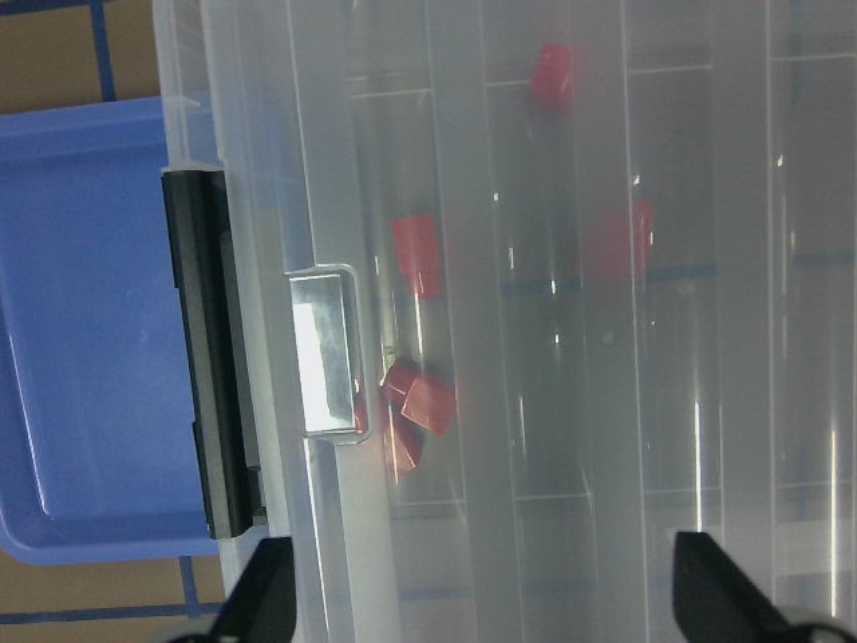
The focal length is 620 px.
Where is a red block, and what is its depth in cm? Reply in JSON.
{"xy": [415, 235], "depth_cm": 44.3}
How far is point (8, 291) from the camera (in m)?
0.465
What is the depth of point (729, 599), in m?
0.117
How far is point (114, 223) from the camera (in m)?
0.455
